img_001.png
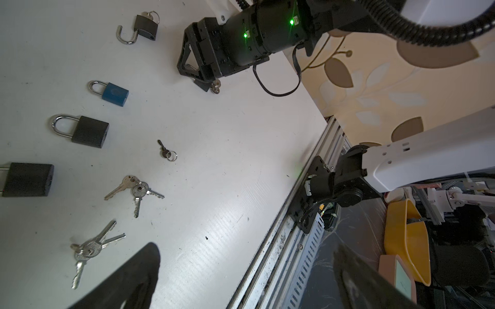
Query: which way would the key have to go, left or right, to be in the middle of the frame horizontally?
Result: right
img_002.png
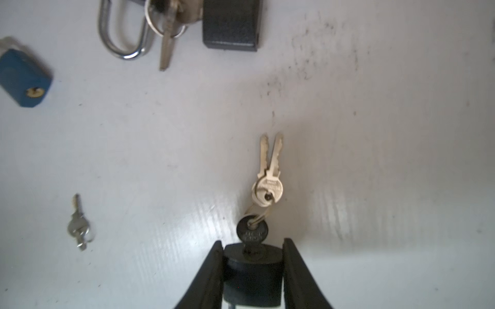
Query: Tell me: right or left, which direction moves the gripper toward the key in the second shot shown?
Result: left
